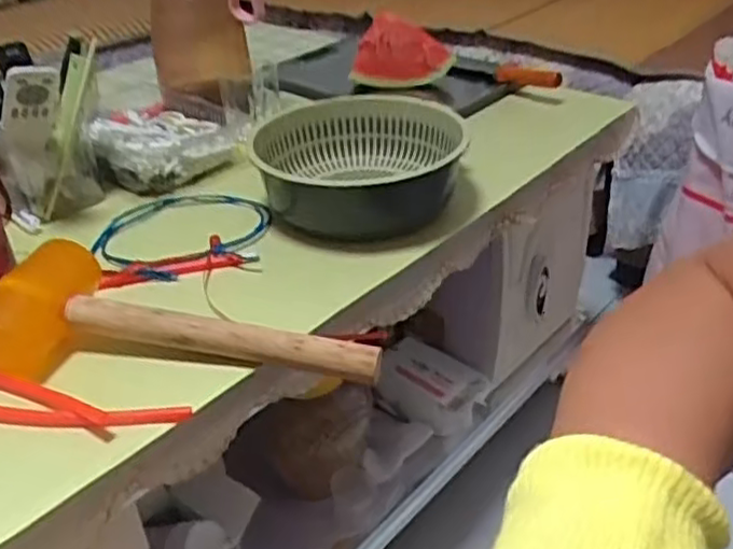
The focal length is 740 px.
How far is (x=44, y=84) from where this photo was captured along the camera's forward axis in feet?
2.303

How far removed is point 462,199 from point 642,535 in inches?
23.80

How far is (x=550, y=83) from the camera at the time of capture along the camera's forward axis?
1062 mm

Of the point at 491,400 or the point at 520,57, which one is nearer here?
the point at 491,400

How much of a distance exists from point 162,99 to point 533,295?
0.567m

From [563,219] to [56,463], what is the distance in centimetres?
74.1

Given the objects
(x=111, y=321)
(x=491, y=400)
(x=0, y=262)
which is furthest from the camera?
(x=491, y=400)

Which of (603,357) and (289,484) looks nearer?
(603,357)

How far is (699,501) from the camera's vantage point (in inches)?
9.09

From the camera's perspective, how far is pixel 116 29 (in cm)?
169.8

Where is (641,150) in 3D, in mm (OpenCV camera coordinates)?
(503, -228, 1349)

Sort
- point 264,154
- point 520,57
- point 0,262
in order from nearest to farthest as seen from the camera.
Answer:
1. point 0,262
2. point 264,154
3. point 520,57

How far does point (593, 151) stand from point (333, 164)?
379 mm

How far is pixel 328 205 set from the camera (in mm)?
694

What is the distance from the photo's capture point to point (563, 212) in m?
1.017

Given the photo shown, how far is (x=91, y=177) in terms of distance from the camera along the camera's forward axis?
82.2 centimetres

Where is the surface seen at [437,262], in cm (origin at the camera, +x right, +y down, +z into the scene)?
(7.1, -1.2, 74.2)

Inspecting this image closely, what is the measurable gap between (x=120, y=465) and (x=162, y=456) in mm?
37

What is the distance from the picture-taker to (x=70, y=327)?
1.932ft

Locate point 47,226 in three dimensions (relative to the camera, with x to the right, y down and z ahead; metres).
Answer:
(-0.340, -0.051, 0.787)

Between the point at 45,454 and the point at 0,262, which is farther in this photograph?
the point at 0,262

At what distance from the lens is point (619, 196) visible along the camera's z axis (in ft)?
4.637

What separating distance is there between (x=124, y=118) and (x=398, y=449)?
1.872ft
